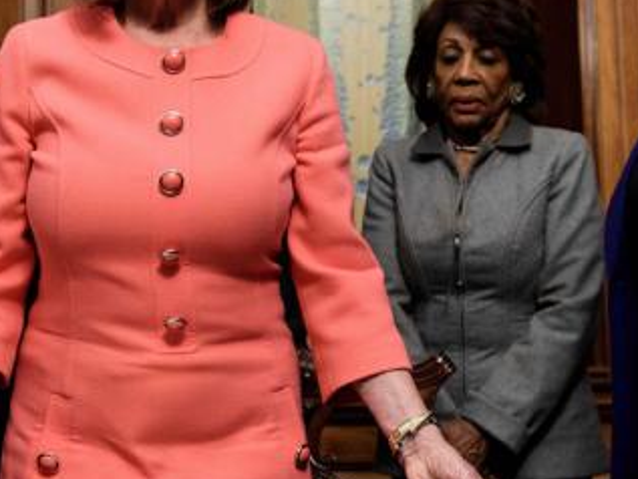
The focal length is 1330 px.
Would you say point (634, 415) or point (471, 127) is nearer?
point (634, 415)

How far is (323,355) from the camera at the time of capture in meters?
1.55

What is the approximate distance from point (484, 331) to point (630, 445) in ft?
2.66

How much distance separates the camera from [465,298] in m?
2.89

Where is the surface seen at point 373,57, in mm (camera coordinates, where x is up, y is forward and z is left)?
(536, 3942, -158)

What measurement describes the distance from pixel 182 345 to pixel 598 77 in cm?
259

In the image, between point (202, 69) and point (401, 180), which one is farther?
point (401, 180)

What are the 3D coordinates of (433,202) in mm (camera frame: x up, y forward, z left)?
(82, 2962, -248)

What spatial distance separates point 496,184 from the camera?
2.95 meters

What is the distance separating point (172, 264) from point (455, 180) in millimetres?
1562

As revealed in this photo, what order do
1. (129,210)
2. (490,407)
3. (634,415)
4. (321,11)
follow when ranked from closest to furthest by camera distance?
(129,210) → (634,415) → (490,407) → (321,11)

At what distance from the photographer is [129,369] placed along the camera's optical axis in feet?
4.88

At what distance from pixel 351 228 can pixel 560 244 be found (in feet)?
4.70

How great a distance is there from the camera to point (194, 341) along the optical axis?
59.5 inches

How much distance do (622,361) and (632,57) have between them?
1894 millimetres

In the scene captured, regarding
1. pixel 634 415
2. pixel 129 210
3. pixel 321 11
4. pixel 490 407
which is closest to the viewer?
pixel 129 210

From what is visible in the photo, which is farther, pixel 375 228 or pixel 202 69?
pixel 375 228

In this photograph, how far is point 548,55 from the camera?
4.40 metres

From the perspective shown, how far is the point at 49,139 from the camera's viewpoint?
155 centimetres

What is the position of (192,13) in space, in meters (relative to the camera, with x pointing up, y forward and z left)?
(0.29, 1.68, 0.16)

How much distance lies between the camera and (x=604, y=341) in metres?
3.87

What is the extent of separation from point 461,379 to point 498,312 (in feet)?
0.54

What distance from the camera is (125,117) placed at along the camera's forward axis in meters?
1.55
